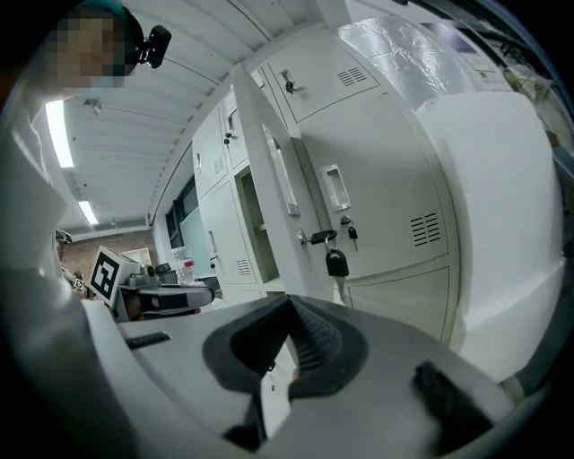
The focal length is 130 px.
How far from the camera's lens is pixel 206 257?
6.767ft

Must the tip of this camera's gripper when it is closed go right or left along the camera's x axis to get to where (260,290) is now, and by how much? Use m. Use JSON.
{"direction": "left", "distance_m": 0.099}

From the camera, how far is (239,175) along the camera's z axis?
0.487 metres

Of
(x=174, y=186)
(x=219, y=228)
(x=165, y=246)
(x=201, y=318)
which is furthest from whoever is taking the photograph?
(x=165, y=246)

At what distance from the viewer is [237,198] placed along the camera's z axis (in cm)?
48.6

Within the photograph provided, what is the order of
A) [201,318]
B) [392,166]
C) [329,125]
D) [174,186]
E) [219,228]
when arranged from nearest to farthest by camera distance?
[201,318], [392,166], [329,125], [219,228], [174,186]

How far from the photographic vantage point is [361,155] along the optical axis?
26.5cm

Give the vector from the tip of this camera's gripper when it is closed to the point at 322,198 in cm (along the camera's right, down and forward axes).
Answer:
(9.3, -12.8, 22.8)

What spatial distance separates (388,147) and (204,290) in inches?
17.43

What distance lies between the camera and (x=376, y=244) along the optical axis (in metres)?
0.272

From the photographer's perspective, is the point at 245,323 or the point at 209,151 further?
the point at 209,151

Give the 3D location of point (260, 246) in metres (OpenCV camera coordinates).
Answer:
(-0.107, 0.068, 0.509)

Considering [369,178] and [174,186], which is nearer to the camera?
[369,178]

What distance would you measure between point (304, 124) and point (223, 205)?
426mm

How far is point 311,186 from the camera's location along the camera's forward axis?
0.344m

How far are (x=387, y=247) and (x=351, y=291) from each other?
0.485 feet

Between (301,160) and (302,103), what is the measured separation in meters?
0.194

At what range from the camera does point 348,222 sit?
0.290 m

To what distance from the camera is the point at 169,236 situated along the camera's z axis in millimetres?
2962

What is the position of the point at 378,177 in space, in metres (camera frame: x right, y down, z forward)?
(0.198, -0.112, 0.255)

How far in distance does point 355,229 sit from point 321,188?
0.126m

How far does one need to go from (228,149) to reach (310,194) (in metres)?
0.419

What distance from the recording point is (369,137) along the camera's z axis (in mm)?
251

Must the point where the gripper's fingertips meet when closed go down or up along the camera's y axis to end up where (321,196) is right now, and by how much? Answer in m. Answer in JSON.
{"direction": "up", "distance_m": 0.133}

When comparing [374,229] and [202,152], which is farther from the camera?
[202,152]

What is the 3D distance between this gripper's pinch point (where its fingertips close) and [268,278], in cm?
41.8

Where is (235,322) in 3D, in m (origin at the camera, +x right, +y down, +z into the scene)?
(-0.029, 0.051, 0.062)
